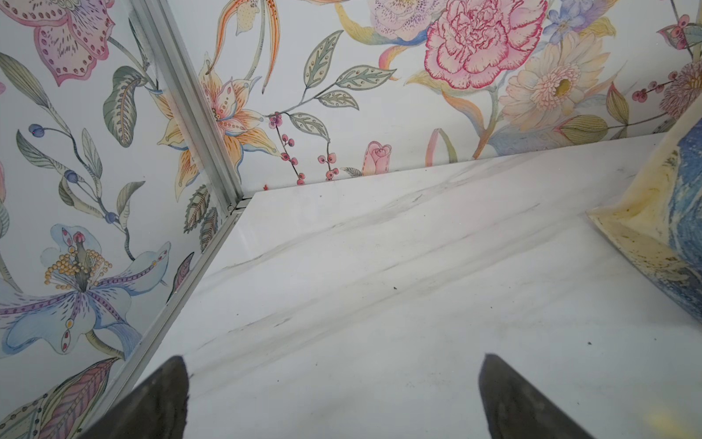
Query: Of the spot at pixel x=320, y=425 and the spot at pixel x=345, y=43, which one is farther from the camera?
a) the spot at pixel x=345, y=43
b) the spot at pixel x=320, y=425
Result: a)
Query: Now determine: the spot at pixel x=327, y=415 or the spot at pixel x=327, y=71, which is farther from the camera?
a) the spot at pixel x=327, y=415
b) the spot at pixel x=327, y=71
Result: b)
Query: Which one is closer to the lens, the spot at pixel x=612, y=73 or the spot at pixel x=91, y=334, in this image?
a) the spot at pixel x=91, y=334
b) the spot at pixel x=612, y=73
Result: a)
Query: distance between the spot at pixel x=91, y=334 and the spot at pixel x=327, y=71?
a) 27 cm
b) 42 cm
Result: b)
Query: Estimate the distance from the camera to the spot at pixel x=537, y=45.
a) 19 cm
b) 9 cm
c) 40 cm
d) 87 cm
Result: c)
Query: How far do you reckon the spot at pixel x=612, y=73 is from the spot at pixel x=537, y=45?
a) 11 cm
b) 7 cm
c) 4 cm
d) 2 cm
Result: a)
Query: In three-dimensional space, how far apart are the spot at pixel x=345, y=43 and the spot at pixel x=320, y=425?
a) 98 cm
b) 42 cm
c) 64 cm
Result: b)
